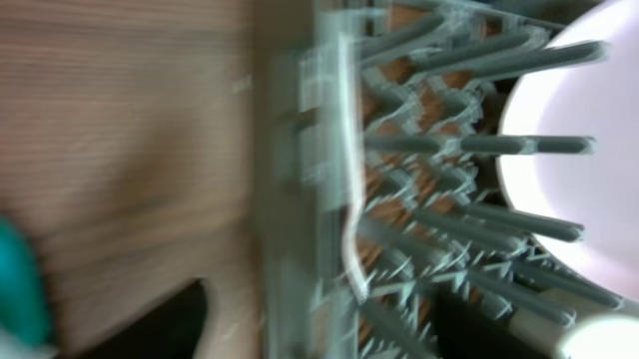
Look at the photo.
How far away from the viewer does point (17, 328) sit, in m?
0.150 m
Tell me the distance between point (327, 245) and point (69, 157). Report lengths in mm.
146 mm
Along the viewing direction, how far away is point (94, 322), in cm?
17.8 cm
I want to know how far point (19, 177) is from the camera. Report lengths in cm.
15.9 cm
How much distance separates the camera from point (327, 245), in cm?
11.7 cm
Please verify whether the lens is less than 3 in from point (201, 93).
No
